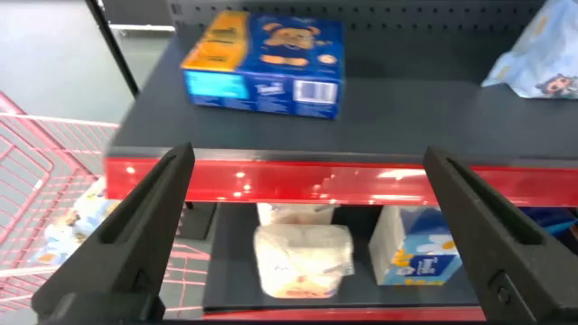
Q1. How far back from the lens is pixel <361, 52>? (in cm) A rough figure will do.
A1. Estimated at 43 centimetres.

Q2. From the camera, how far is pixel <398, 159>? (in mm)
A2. The depth is 284 millimetres.

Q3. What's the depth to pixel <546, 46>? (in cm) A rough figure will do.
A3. Estimated at 32 centimetres.

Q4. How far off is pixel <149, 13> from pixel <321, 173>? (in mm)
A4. About 2481 millimetres apart.

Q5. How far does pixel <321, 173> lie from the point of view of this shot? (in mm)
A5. I'd estimate 272 millimetres.

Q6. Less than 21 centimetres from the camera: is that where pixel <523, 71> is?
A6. no

